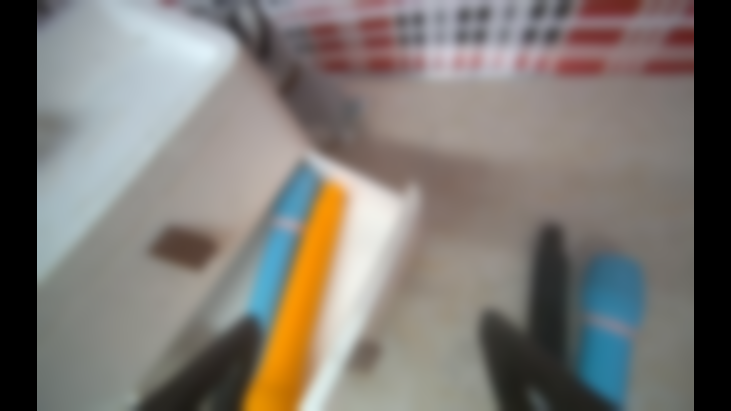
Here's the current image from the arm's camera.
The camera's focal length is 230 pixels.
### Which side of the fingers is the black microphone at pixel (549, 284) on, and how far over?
right: 19.6 centimeters

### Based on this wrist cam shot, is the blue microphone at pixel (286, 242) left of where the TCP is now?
yes

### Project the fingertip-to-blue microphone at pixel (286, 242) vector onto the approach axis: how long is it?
approx. 14.0 centimeters

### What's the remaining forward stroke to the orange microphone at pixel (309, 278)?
approx. 11.0 centimeters

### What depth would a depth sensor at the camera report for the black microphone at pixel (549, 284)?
approx. 25.0 centimeters

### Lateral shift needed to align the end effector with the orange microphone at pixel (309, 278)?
left: 5.8 centimeters

